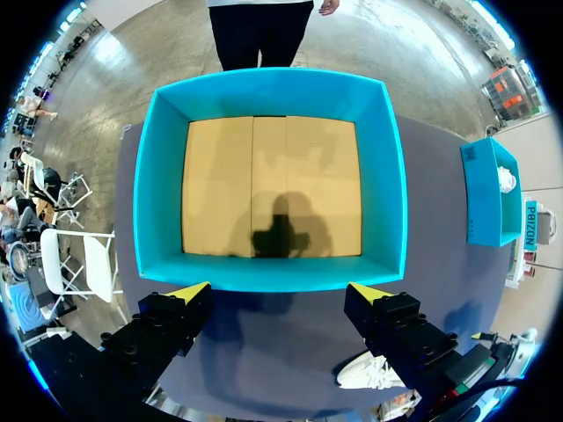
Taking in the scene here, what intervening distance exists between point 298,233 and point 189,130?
1.024 ft

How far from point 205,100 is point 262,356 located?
1.797 feet

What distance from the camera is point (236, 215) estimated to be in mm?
337

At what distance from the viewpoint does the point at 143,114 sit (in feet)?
3.523

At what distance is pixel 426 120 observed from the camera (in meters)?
1.073

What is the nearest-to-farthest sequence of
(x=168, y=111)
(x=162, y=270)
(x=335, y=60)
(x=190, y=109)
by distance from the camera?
1. (x=162, y=270)
2. (x=168, y=111)
3. (x=190, y=109)
4. (x=335, y=60)

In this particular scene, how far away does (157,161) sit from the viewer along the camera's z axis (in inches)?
9.67

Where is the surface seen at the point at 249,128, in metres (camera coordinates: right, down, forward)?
(-0.061, -0.171, 0.336)

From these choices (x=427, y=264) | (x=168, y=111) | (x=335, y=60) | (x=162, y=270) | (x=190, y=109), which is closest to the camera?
(x=162, y=270)

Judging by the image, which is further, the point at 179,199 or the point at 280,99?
the point at 179,199

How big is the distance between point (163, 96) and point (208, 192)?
0.206 m

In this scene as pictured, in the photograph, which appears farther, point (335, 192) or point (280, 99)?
point (335, 192)

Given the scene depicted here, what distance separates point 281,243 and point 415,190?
33.1 cm

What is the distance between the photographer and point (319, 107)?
30.0 centimetres

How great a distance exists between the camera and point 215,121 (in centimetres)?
33.5

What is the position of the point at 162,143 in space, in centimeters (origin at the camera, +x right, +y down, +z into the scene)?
(-19.8, -12.1, 25.1)

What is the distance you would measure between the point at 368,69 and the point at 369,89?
4.780 ft

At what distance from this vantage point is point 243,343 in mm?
342

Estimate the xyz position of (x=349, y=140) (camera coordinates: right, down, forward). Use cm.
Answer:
(14.1, -15.3, 33.8)

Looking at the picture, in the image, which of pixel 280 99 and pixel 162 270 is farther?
pixel 280 99

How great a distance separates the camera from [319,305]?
0.343 meters

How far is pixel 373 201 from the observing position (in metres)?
0.291

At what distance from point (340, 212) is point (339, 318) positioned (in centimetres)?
23.0
